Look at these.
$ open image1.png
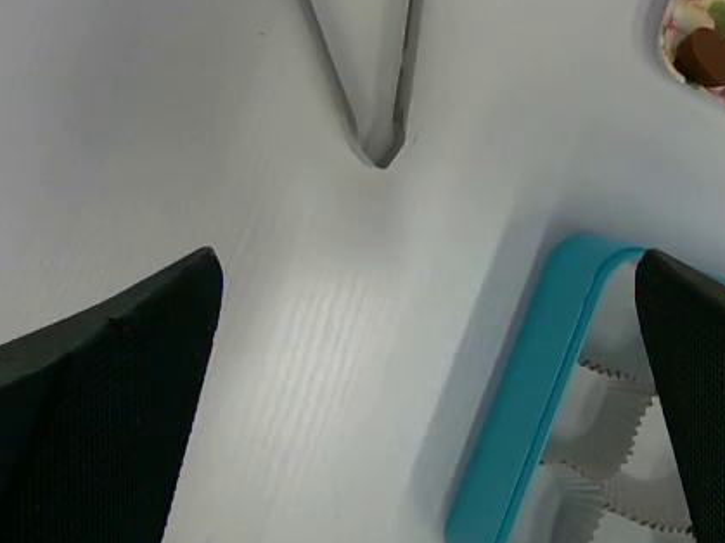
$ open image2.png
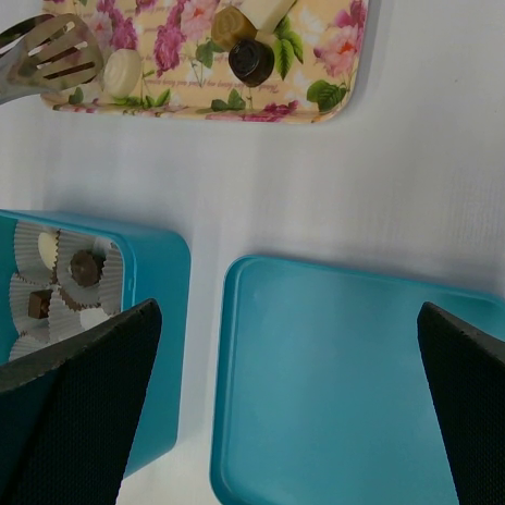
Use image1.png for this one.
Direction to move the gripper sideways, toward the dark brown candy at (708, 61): right.
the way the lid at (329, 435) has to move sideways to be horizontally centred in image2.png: left.
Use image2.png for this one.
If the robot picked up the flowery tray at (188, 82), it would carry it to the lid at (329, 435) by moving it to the right in the frame.
